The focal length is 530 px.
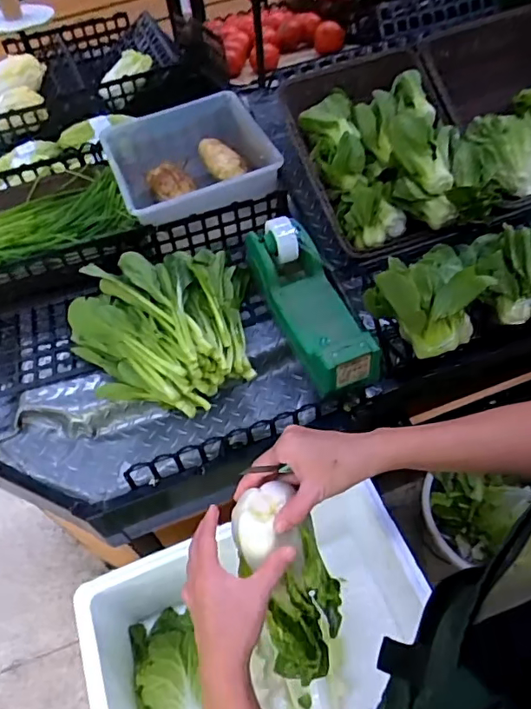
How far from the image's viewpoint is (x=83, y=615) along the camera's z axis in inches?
35.80

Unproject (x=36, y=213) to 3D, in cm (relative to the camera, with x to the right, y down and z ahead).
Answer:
(-49.3, -30.4, 115.1)

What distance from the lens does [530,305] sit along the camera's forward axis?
33.00 inches

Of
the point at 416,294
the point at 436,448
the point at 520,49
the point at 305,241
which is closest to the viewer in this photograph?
the point at 436,448

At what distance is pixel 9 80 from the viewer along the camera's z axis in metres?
1.382

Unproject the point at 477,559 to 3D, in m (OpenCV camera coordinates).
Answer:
(0.479, 0.461, 1.205)

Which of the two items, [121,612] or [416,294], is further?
[121,612]

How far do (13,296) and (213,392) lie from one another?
445 millimetres

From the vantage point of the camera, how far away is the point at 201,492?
905 mm

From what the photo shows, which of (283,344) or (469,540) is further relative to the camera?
(469,540)

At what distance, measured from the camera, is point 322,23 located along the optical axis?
1370 mm

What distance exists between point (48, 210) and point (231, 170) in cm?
40.5

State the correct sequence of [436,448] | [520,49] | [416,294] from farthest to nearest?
[520,49], [416,294], [436,448]

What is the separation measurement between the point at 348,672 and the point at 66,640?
2.759 feet

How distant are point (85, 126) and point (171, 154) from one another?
0.256 m

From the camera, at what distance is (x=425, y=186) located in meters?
0.923

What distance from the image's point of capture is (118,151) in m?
1.187

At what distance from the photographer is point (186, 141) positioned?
1240mm

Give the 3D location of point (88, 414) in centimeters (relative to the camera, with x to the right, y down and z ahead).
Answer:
(-30.1, 10.2, 90.7)

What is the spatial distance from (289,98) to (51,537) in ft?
4.548

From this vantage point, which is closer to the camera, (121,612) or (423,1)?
(121,612)

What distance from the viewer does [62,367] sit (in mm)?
944

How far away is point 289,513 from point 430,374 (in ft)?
1.634
